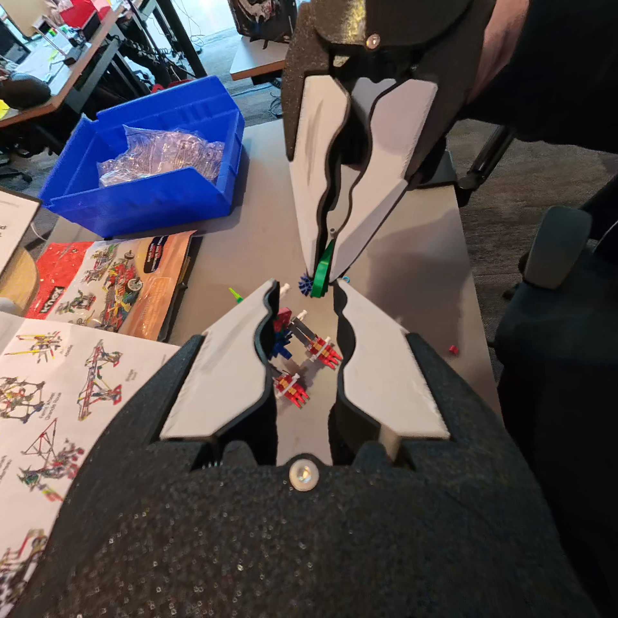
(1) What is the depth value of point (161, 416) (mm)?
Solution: Approx. 66 mm.
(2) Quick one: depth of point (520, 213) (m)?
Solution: Approx. 1.329 m.
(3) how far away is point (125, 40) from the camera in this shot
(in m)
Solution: Approx. 2.007 m.
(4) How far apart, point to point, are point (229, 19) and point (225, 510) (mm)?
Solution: Approx. 4853 mm.
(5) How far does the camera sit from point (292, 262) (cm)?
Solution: Approx. 36.5 cm.
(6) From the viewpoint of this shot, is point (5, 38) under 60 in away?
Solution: No.
